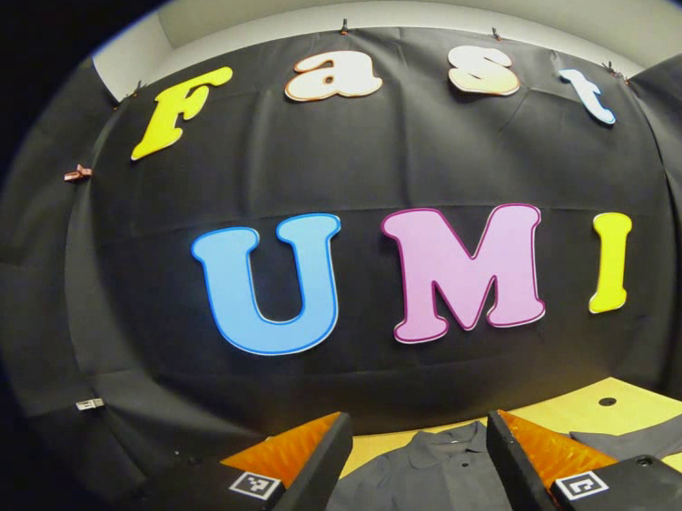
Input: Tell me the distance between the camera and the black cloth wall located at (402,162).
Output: 59.5 cm
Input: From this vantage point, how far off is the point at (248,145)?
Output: 61.2 cm
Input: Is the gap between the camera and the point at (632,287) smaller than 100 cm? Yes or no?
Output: yes
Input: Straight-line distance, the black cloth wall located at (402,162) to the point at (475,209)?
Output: 19.7 cm
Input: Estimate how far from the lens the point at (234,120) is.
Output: 61.5 cm
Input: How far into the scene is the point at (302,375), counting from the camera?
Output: 61.2 cm
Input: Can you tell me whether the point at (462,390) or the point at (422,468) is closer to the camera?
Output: the point at (422,468)
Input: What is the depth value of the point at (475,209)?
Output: 56.6 cm
